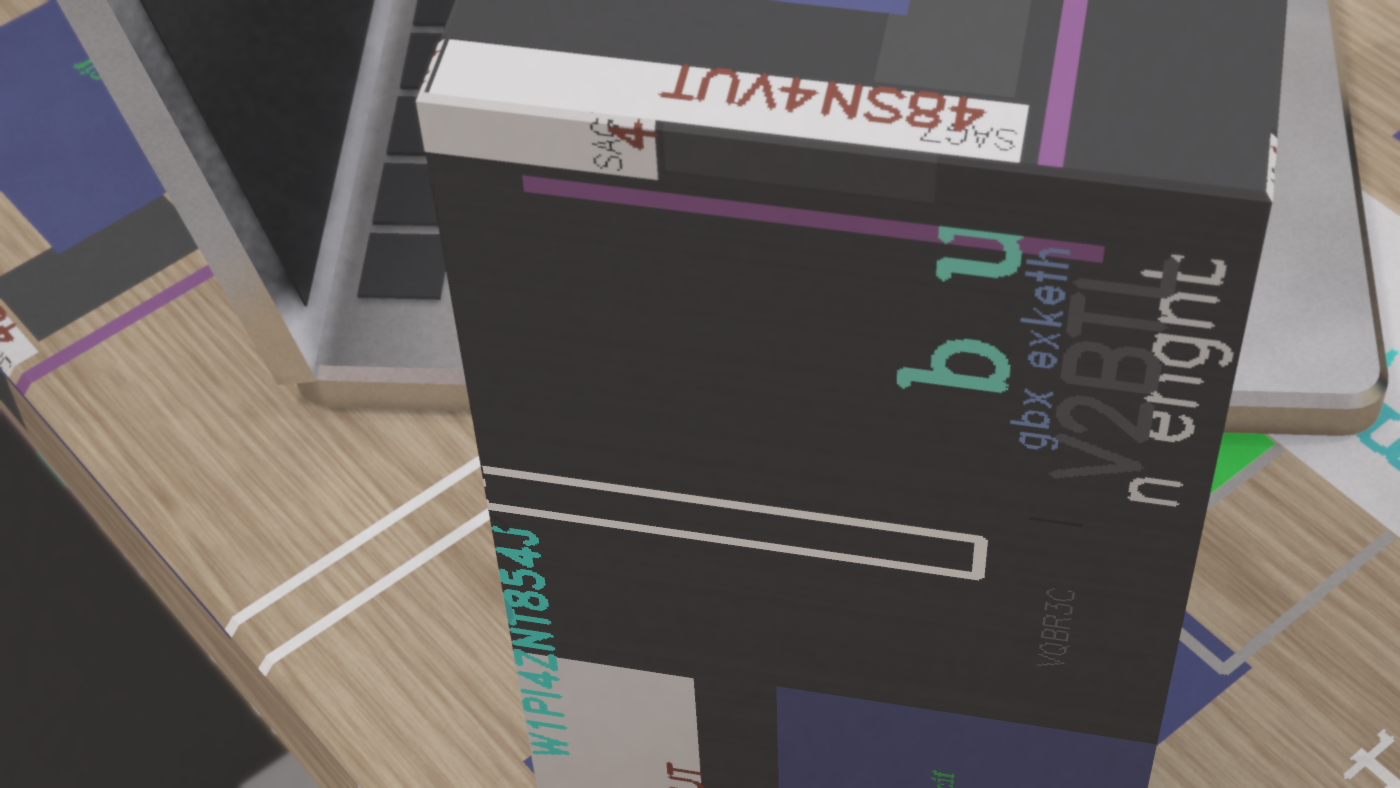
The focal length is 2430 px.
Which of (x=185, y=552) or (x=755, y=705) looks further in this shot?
(x=185, y=552)

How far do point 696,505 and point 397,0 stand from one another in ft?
0.72

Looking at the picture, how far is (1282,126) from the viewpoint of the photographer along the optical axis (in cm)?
48.3

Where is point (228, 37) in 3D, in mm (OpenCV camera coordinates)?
(-83, -63, 427)

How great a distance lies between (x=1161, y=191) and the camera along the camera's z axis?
0.27 metres

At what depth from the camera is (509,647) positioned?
1.399ft

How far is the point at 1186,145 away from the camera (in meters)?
0.27

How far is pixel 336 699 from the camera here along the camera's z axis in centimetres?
42.1

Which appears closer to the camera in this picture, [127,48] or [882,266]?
[882,266]

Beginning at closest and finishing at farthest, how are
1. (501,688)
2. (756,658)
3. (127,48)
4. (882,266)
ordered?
1. (882,266)
2. (756,658)
3. (127,48)
4. (501,688)

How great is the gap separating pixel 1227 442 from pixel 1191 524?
0.14m

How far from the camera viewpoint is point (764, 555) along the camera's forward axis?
0.34m

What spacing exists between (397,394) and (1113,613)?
17.1 centimetres

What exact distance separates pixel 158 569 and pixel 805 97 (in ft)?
0.73

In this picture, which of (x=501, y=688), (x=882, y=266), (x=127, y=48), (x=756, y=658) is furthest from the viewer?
(x=501, y=688)

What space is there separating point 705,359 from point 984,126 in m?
0.05

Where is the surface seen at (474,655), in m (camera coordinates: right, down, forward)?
(-0.040, 0.046, 0.426)

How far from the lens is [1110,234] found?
0.27 m

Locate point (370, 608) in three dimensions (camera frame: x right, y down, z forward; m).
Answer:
(-0.059, 0.038, 0.433)

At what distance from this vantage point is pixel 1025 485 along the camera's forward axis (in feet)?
1.02

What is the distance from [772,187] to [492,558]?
0.17 metres

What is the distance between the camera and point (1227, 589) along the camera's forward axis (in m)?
0.43

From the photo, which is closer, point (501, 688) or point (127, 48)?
point (127, 48)
